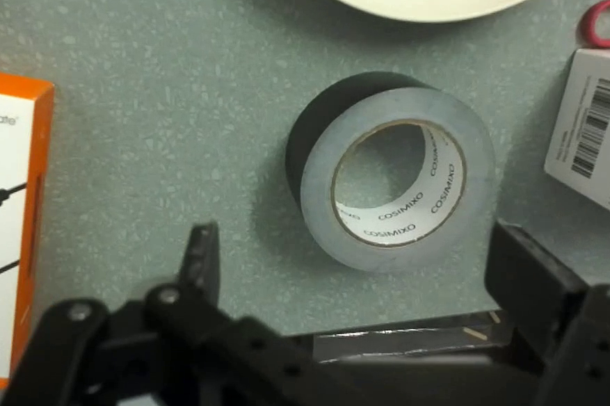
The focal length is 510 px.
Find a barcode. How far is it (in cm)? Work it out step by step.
Location: (607, 91)
Opposite edges: (579, 174), (609, 81)
Apparent span = √((609 - 579)² + (174 - 81)²) = 98 px
Real span ≈ 6.0 cm
Depth = focal length × real span / apparent span = 510 × 6.0 / 98 = 31.2 cm
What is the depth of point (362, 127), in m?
0.283
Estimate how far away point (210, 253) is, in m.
0.140
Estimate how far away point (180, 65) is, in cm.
31.1
